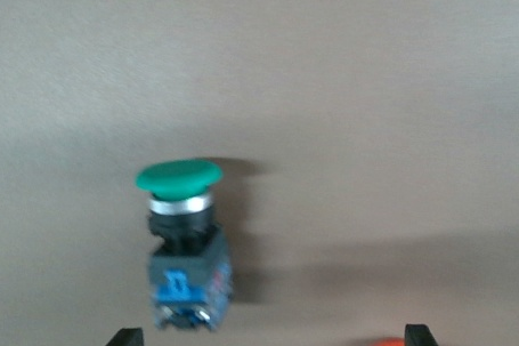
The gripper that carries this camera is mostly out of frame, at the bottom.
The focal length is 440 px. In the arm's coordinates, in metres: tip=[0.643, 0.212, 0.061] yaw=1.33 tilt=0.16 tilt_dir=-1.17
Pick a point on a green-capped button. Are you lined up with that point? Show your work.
Green-capped button: at (181, 239)
Spot straight below the gripper: (301, 265)
Error right in the picture: about -0.050 m
Error up in the picture: about 0.024 m
Picture right, in the arm's axes = (cos(yaw), sin(yaw)) = (cos(1.33), sin(1.33)) = (0.238, 0.971)
Picture up, in the arm's axes = (-sin(yaw), cos(yaw)) = (-0.971, 0.238)
Move = error right * picture right + error up * picture up = -0.050 * (0.238, 0.971) + 0.024 * (-0.971, 0.238) = (-0.035, -0.043) m
Goal = tip + move = (0.643, 0.212) + (-0.035, -0.043) = (0.608, 0.169) m
Distance to move = sqrt((-0.035)^2 + (-0.043)^2) = 0.055 m
Lined up (within 0.02 m)? 0.055 >= 0.02, so no
